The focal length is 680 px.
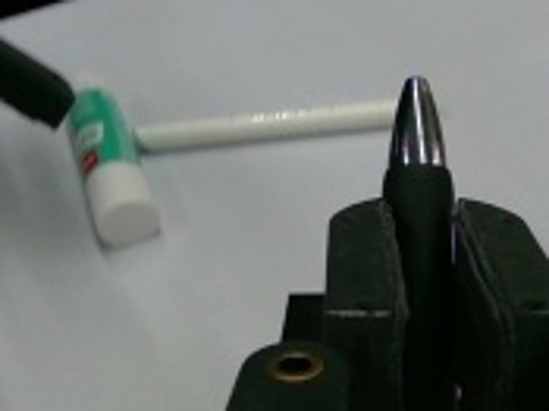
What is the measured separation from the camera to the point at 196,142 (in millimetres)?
331

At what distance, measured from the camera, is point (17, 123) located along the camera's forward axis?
14.36 inches

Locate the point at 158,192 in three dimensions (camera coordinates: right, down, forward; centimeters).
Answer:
(-5.1, -0.6, 31.9)

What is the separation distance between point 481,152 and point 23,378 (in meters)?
0.214

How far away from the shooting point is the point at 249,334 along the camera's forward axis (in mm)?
260

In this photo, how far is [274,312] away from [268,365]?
201 millimetres

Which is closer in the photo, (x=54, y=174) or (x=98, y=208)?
(x=98, y=208)

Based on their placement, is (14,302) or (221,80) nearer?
(14,302)

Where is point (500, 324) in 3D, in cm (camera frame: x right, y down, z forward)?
(2.4, 1.2, 6.9)

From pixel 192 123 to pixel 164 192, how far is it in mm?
37

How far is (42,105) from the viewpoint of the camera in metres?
0.292

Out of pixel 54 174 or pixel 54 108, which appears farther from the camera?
pixel 54 174

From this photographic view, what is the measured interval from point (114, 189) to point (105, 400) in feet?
0.275

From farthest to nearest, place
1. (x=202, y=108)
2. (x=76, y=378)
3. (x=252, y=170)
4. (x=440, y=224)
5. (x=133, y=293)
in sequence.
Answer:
1. (x=202, y=108)
2. (x=252, y=170)
3. (x=133, y=293)
4. (x=76, y=378)
5. (x=440, y=224)

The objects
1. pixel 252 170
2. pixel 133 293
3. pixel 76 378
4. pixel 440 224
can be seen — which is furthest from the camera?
pixel 252 170

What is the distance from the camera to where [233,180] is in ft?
1.044

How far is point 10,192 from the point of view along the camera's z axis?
33.0 centimetres

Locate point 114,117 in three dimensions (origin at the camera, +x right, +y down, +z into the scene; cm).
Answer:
(-7.2, -4.0, 32.4)

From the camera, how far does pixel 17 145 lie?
35.3 cm

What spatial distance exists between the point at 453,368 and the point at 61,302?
224 millimetres

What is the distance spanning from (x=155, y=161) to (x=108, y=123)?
0.093 feet

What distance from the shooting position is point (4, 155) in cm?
35.0

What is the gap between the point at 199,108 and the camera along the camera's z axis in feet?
1.172
